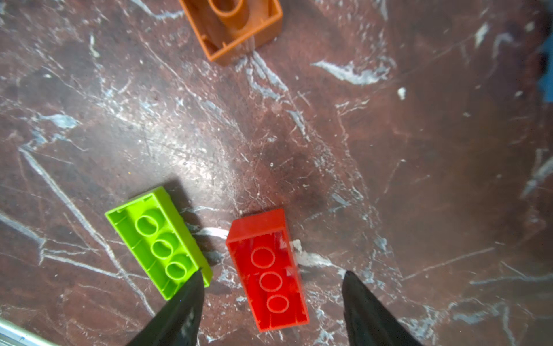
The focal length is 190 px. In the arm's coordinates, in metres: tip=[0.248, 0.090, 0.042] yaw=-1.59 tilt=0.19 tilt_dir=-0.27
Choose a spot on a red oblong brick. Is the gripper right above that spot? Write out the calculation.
Red oblong brick: pixel (266, 263)
Where the gripper would land: (272, 261)
Error right in the image ≈ -0.004 m
Error up in the image ≈ -0.001 m
Image right, in the arm's axes = (cos(yaw), sin(yaw)) = (cos(-1.59), sin(-1.59)) = (-0.019, -1.000)
Image up, in the arm's axes = (-sin(yaw), cos(yaw)) = (1.000, -0.019)
Move = error right × image right + error up × image up = -0.004 × (-0.019, -1.000) + (-0.001) × (1.000, -0.019) = (-0.001, 0.004) m
Goal = tip + move = (0.248, 0.090) + (-0.001, 0.004) = (0.247, 0.094) m
Length of the move = √((-0.001)² + 0.004²) = 0.004 m
Lined up (within 0.02 m)? 0.004 < 0.02, so yes
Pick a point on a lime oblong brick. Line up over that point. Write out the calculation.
Lime oblong brick: pixel (158, 239)
Where the gripper would land: (272, 261)
Error right in the image ≈ -0.067 m
Error up in the image ≈ 0.007 m
Image right, in the arm's axes = (cos(yaw), sin(yaw)) = (cos(-1.59), sin(-1.59)) = (-0.019, -1.000)
Image up, in the arm's axes = (-sin(yaw), cos(yaw)) = (1.000, -0.019)
Move = error right × image right + error up × image up = -0.067 × (-0.019, -1.000) + 0.007 × (1.000, -0.019) = (0.008, 0.067) m
Goal = tip + move = (0.248, 0.090) + (0.008, 0.067) = (0.256, 0.157) m
Length of the move = √(0.008² + 0.067²) = 0.067 m
Already lined up (within 0.02 m)? 0.067 ≥ 0.02, so no
